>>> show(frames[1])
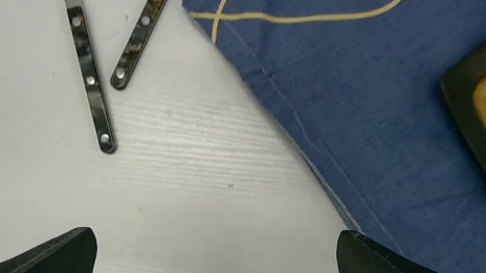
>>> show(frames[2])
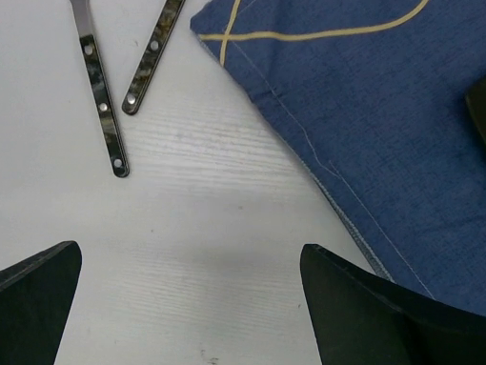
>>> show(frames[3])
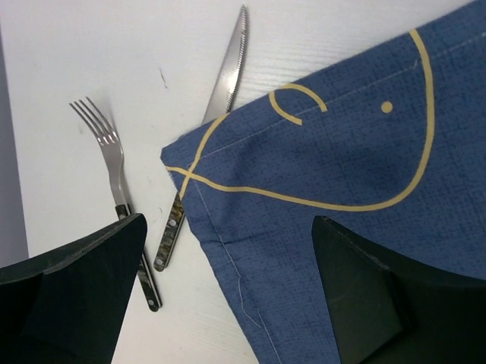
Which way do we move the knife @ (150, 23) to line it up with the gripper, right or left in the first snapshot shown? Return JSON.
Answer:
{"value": "right"}
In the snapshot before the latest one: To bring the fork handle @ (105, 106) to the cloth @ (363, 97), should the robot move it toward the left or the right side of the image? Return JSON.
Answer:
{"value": "right"}
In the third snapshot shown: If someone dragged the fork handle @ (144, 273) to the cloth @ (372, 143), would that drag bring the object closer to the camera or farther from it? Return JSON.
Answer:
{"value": "closer"}
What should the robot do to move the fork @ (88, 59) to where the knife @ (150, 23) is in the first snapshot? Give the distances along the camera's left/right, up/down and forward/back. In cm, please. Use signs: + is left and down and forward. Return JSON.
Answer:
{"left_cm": -4.7, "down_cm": -2.9, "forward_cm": 0.5}
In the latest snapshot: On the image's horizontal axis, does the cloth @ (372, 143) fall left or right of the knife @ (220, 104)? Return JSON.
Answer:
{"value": "right"}
